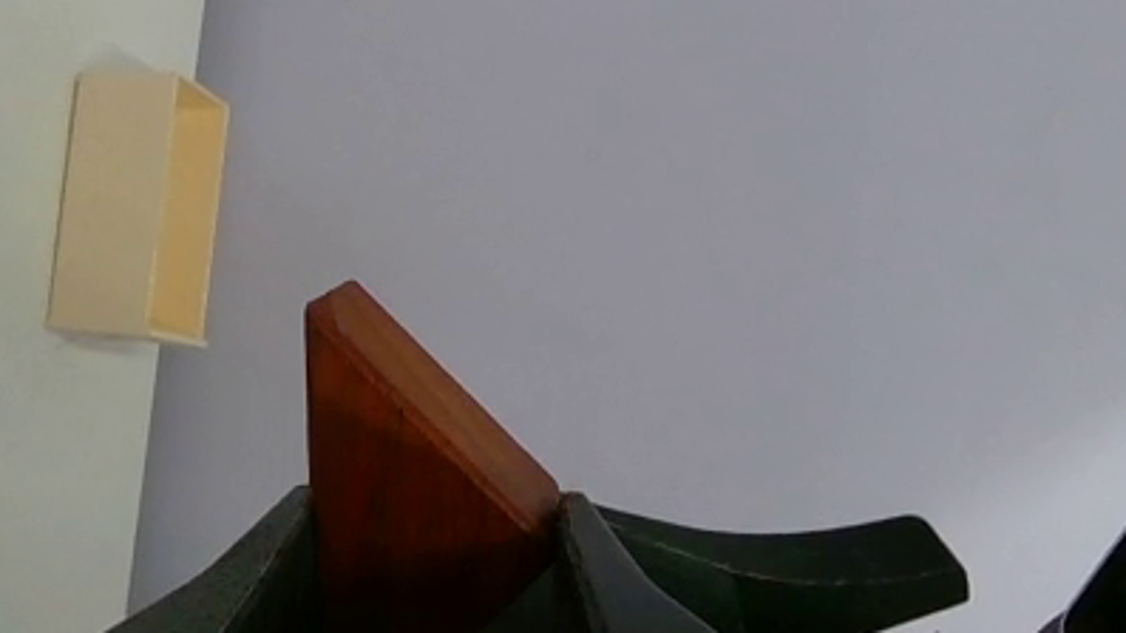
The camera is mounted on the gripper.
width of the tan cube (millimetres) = 99
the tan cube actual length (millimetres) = 165
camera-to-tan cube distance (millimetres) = 692
